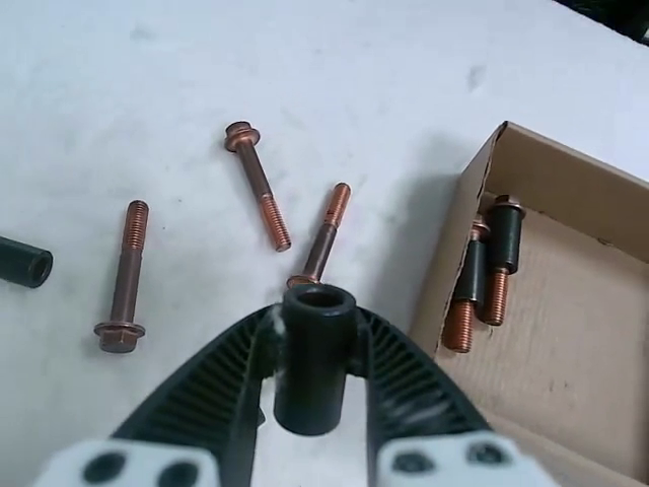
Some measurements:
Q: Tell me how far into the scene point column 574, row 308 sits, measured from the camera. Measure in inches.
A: About 10.2 in
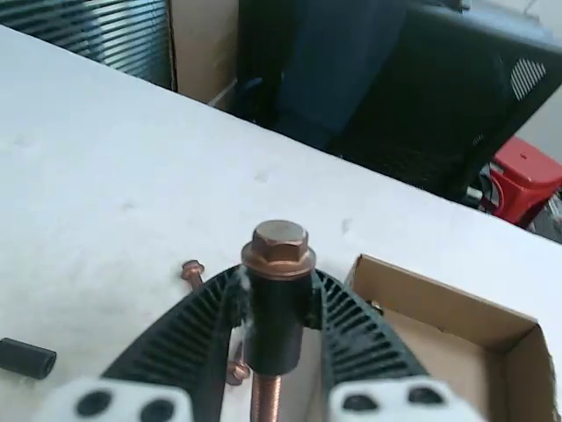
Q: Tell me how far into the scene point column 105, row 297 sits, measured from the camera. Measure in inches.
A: About 12.1 in
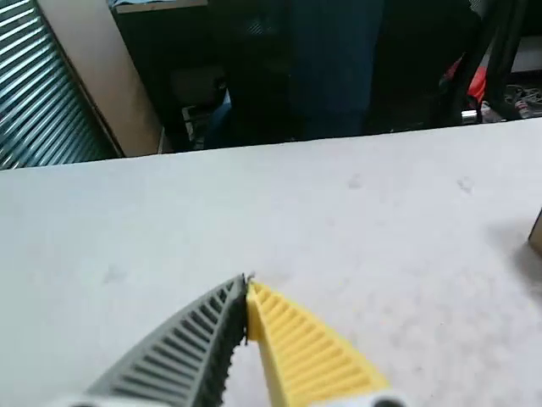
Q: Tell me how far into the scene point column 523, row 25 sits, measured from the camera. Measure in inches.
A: About 74.1 in
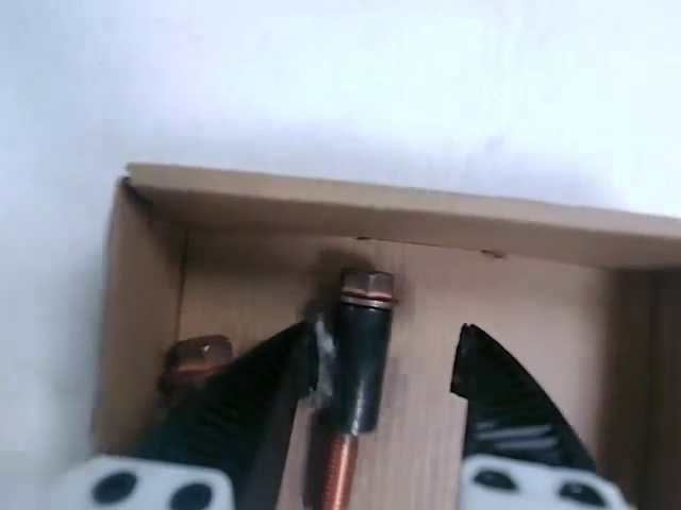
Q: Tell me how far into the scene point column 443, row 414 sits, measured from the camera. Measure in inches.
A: About 5.8 in
